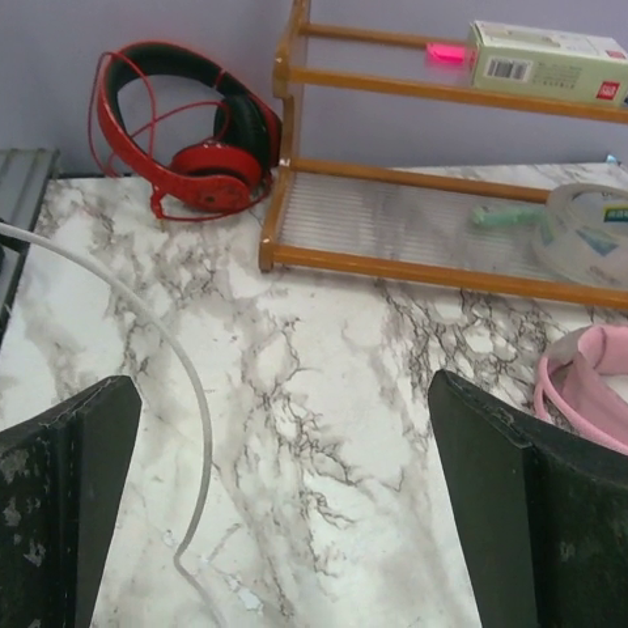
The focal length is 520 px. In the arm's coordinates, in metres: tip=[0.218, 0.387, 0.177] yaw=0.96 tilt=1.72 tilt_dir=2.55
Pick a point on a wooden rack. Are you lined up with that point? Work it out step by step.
Wooden rack: at (292, 72)
Where the gripper would land if lowered vertically: (257, 603)
Offset right in the picture ≈ -0.001 m
Offset up in the picture ≈ 0.294 m
Picture right, in the arm's axes = (cos(yaw), sin(yaw)) = (cos(0.96), sin(0.96)) = (0.574, 0.819)
Picture up, in the arm's axes = (-sin(yaw), cos(yaw)) = (-0.819, 0.574)
Move = offset right × picture right + offset up × picture up = -0.001 × (0.574, 0.819) + 0.294 × (-0.819, 0.574) = (-0.241, 0.168) m
New position = tip + move = (0.218, 0.387) + (-0.241, 0.168) = (-0.023, 0.555) m
Length of the move = √((-0.241)² + 0.168²) = 0.294 m
Lined up (within 0.02 m)? 0.294 ≥ 0.02, so no
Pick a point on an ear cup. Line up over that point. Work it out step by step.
Ear cup: at (246, 134)
Where the gripper would land if lowered vertically: (257, 603)
Offset right in the picture ≈ -0.040 m
Offset up in the picture ≈ 0.401 m
Picture right, in the arm's axes = (cos(yaw), sin(yaw)) = (cos(0.96), sin(0.96)) = (0.574, 0.819)
Picture up, in the arm's axes = (-sin(yaw), cos(yaw)) = (-0.819, 0.574)
Move = offset right × picture right + offset up × picture up = -0.040 × (0.574, 0.819) + 0.401 × (-0.819, 0.574) = (-0.351, 0.197) m
New position = tip + move = (0.218, 0.387) + (-0.351, 0.197) = (-0.133, 0.584) m
Length of the move = √((-0.351)² + 0.197²) = 0.403 m
Lined up before moving (within 0.02 m)? 0.403 ≥ 0.02, so no
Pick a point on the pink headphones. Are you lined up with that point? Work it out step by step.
Pink headphones: at (594, 352)
Where the gripper would land if lowered vertically: (257, 603)
Offset right in the picture ≈ 0.230 m
Offset up in the picture ≈ 0.160 m
Picture right, in the arm's axes = (cos(yaw), sin(yaw)) = (cos(0.96), sin(0.96)) = (0.574, 0.819)
Picture up, in the arm's axes = (-sin(yaw), cos(yaw)) = (-0.819, 0.574)
Move = offset right × picture right + offset up × picture up = 0.230 × (0.574, 0.819) + 0.160 × (-0.819, 0.574) = (0.001, 0.280) m
New position = tip + move = (0.218, 0.387) + (0.001, 0.280) = (0.219, 0.667) m
Length of the move = √(0.001² + 0.280²) = 0.280 m
Lined up (within 0.02 m)? 0.280 ≥ 0.02, so no
